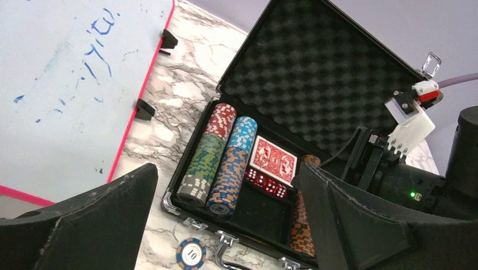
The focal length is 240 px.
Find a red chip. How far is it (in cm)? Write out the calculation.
Pixel: (223, 116)
Edge pixels: (211, 116), (232, 124)
Span in pixels = sqrt((232 - 211)^2 + (124 - 116)^2) = 22 px
Actual span ≈ 3.7 cm
Distance from the camera = focal length * actual span / span in pixels = 240 * 3.7 / 22 = 40.4 cm
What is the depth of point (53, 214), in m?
0.072
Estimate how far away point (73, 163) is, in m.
0.247
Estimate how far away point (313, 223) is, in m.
0.124
